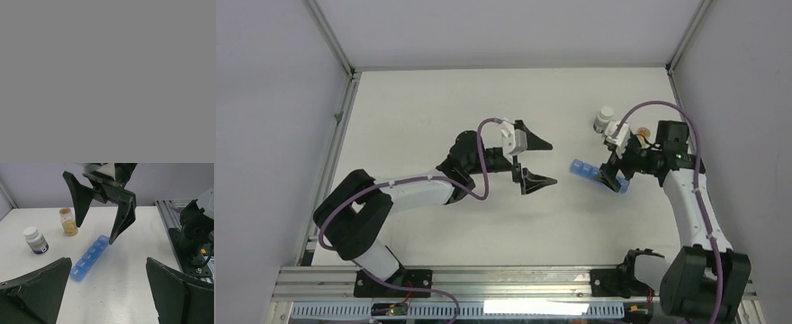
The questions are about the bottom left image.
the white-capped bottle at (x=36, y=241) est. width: 5.0 cm
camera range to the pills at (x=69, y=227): 46.1 cm
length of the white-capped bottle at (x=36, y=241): 9.3 cm
